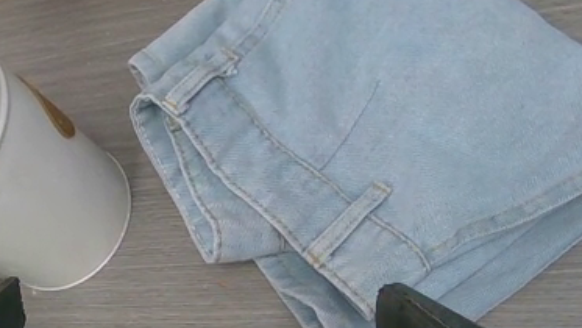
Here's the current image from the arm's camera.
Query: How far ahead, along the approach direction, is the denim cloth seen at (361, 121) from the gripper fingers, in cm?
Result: 18.7 centimetres ahead.
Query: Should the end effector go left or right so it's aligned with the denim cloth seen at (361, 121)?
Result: Right!
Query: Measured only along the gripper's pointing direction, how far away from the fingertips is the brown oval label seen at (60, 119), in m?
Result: 0.180 metres ahead.
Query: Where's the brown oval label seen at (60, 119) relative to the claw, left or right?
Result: Left!
